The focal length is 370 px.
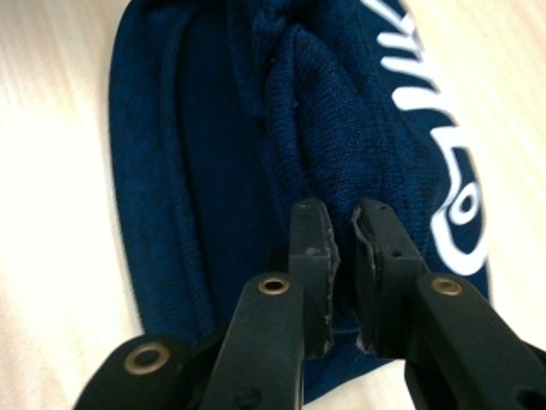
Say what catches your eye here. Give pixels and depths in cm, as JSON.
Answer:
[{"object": "hat", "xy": [227, 154], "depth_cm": 18.2}, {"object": "curved white letters", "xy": [454, 173], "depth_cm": 13.0}]

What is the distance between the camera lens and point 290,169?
0.372 feet

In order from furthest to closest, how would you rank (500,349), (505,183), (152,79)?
(505,183)
(152,79)
(500,349)

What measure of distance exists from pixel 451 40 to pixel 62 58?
9.13 inches

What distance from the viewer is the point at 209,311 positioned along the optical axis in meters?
0.16

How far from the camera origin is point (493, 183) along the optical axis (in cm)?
21.4

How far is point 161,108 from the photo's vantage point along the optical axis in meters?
0.18

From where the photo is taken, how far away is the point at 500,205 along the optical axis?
0.21 metres

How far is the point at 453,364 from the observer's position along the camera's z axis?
53mm

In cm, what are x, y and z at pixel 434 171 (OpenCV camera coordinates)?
(5.4, -1.1, 12.0)

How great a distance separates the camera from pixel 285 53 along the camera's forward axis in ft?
0.41

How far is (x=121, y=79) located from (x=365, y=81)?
12.0cm

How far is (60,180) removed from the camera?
0.586ft

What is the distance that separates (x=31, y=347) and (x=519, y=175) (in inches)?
10.64

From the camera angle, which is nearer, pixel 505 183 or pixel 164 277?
pixel 164 277

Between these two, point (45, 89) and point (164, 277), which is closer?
point (164, 277)

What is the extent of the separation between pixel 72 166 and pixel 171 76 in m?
0.06

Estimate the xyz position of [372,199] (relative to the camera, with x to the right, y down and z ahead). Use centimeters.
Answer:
(3.0, -0.2, 10.8)
